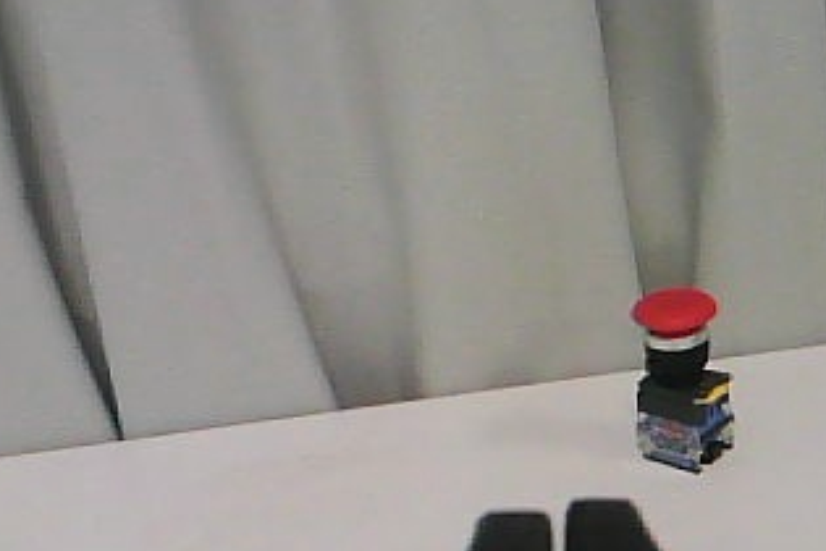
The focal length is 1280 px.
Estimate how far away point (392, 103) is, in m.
0.619
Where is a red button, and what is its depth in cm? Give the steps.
Pixel: (677, 310)
Edge pixels: (633, 312), (717, 312)
Size in pixels = 717 − 633 = 84 px
Physical size ≈ 3.6 cm
Distance = focal length × physical size ÷ size in pixels = 1280 × 3.6 ÷ 84 = 54.9 cm
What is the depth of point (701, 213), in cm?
65.0
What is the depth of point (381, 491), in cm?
58.9
